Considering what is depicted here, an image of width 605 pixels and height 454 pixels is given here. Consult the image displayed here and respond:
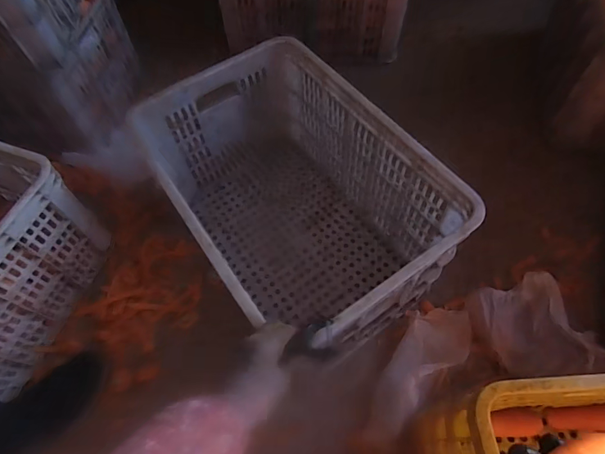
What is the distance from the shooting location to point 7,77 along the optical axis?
2.317 feet

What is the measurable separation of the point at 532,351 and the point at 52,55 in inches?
39.62

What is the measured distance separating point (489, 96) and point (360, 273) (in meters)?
0.677

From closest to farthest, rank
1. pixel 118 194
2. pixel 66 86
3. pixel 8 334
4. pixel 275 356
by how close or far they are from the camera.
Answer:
pixel 275 356
pixel 8 334
pixel 66 86
pixel 118 194

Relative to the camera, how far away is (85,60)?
31.26 inches

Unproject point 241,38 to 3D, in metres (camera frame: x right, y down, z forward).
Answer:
(-0.162, -0.502, 1.016)

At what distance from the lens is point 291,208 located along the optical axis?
847 mm

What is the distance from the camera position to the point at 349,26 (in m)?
1.008

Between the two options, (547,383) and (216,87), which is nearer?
(547,383)

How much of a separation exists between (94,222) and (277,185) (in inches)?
15.05

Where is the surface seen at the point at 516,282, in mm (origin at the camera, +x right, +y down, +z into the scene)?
(430, 112, 767)

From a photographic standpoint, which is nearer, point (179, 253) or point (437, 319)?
point (437, 319)

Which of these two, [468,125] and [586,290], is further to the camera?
[468,125]

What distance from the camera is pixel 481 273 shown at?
0.774 m

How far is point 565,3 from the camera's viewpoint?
0.931 metres

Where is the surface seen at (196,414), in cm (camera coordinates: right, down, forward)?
(-9.4, 16.6, 33.8)

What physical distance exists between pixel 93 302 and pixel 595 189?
1092 mm

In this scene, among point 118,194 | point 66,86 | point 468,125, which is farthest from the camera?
point 468,125

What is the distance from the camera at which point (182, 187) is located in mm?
798

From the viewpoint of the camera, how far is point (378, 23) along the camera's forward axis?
3.299 feet

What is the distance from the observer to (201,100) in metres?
0.699

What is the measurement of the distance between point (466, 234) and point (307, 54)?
419mm

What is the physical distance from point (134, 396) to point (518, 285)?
0.752 metres
